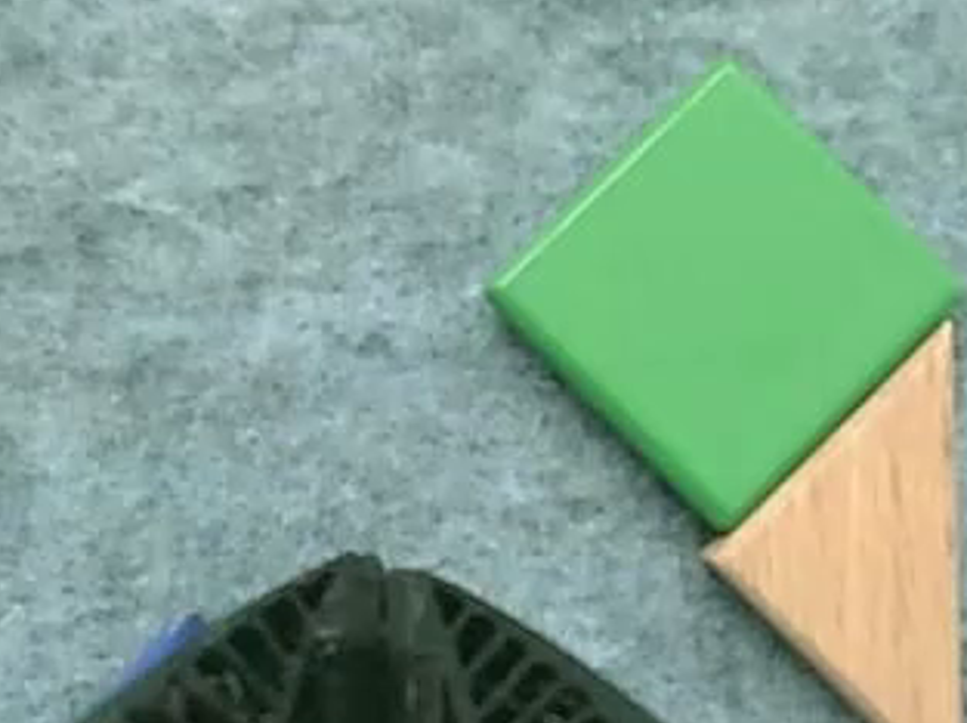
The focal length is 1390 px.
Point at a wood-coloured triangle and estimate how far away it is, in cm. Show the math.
Location: (875, 563)
Edge pixels: (715, 569), (959, 562)
Apparent size = √((959 - 715)² + (569 - 562)²) = 244 px
Actual size ≈ 2.4 cm
Depth = focal length × actual size / apparent size = 1390 × 2.4 / 244 = 13.7 cm
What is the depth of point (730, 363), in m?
0.140
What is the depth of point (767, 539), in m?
0.138
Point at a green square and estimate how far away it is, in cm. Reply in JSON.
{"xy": [727, 288], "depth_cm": 14.0}
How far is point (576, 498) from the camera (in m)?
0.147
